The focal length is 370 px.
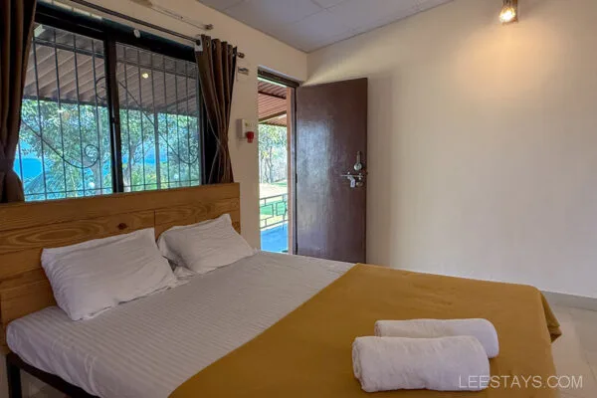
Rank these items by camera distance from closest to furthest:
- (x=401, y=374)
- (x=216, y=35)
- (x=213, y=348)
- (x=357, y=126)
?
(x=401, y=374) < (x=213, y=348) < (x=216, y=35) < (x=357, y=126)

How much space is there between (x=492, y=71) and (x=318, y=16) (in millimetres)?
1563

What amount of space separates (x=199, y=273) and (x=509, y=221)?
2.64 m

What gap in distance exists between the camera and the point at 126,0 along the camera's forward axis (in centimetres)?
224

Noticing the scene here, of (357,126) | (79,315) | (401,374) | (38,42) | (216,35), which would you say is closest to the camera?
(401,374)

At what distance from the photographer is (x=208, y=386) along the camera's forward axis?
1.10 metres

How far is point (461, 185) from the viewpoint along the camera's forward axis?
3387 millimetres

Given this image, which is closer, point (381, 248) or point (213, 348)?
point (213, 348)

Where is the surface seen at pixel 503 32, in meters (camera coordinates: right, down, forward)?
(1.72, -1.40, 3.07)

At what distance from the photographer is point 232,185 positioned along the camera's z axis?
2916 millimetres

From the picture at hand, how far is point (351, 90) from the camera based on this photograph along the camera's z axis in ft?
12.2

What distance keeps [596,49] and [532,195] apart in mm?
1174

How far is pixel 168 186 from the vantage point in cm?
277

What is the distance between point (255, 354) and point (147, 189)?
67.1 inches

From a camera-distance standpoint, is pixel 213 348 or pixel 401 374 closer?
pixel 401 374

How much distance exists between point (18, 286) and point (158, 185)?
1.15 metres

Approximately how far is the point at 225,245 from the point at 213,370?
51.3 inches

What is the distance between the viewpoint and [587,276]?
292cm

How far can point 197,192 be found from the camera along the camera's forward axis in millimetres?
2609

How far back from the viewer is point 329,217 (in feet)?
13.1

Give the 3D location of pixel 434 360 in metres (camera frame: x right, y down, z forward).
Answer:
(0.40, 0.48, 1.09)

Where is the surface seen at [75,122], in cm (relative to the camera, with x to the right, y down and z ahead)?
(-132, -45, 216)

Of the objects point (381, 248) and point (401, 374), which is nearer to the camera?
point (401, 374)
